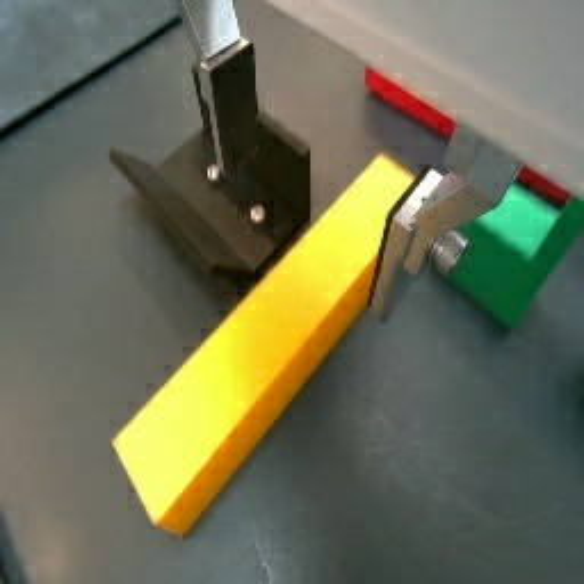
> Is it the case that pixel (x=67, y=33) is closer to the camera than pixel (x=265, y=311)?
no
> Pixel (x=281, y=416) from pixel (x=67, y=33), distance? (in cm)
approximately 36.2cm
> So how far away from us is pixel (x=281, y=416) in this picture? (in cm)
approximately 20.2cm
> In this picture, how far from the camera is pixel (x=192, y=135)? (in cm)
approximately 30.2cm
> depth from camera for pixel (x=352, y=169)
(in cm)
approximately 28.4cm
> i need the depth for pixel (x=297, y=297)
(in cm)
approximately 19.1cm
